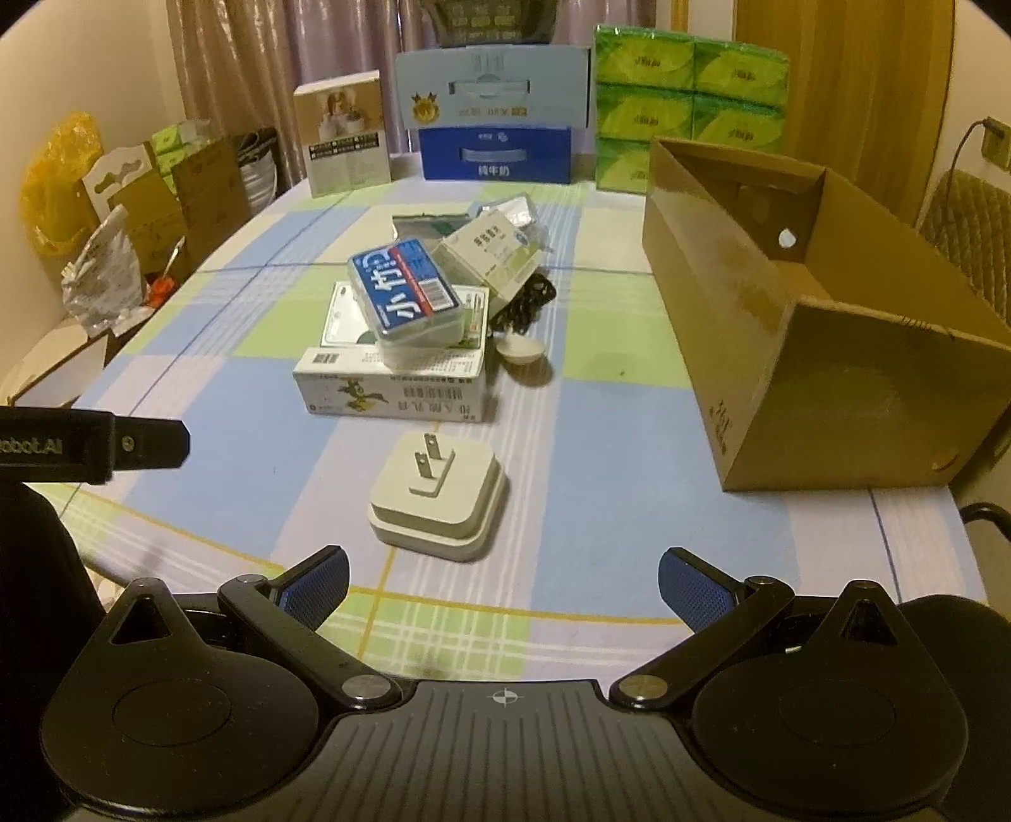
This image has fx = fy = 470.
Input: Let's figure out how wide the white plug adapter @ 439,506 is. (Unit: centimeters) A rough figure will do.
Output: 6 cm
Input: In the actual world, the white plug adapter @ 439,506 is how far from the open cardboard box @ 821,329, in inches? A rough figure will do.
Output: 8 in
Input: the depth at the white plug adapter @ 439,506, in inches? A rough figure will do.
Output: 9 in
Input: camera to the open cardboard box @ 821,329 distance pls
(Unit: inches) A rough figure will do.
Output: 7 in
